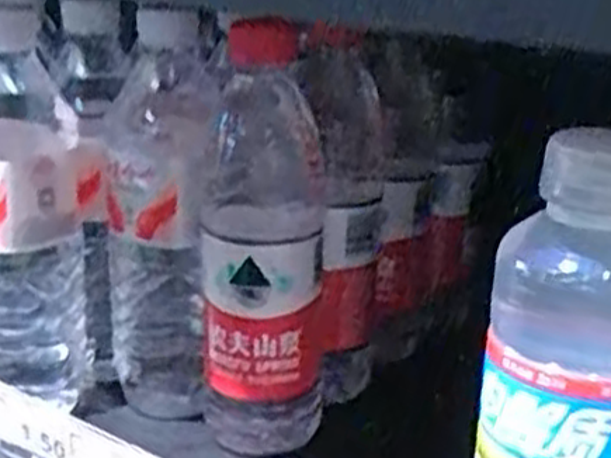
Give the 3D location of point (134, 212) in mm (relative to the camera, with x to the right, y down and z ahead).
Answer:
(-90, -9, 515)

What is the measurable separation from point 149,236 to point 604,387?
0.289 metres

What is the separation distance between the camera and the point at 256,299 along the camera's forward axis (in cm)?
48.8

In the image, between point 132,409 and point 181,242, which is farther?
point 132,409

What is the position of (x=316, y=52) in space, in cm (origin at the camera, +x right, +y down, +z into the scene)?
(0.6, -9.6, 53.4)

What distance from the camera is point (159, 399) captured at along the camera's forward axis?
564 millimetres

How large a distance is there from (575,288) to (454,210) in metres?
0.323

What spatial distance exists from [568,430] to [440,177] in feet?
1.129

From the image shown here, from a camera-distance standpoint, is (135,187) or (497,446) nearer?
(497,446)

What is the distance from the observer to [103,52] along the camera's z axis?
55.2 cm

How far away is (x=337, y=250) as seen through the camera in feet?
1.771

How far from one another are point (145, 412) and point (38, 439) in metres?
0.080

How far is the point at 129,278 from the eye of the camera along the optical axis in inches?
21.51

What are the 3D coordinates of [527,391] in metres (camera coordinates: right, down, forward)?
(0.073, 0.054, 0.328)

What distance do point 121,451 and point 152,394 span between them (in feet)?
0.325

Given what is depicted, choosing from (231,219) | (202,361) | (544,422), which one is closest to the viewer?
(544,422)

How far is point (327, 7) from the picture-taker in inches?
19.63

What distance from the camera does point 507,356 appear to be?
13.12 inches

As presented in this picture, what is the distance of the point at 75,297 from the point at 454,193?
257 millimetres

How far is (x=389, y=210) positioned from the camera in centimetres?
61.2

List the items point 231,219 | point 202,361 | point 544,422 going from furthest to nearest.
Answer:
1. point 202,361
2. point 231,219
3. point 544,422

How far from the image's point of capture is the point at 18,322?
0.528 metres

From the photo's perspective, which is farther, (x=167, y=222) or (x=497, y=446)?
(x=167, y=222)
